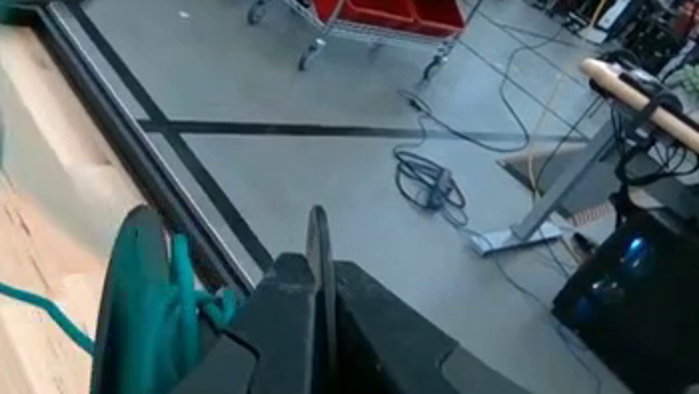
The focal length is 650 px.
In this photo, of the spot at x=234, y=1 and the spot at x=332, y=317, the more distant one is the spot at x=234, y=1.
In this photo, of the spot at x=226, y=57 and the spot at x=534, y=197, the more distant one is the spot at x=534, y=197.
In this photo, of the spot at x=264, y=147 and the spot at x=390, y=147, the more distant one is the spot at x=390, y=147.
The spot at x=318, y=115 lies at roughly 277 cm from the camera.
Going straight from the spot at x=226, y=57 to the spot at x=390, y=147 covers 82 cm.
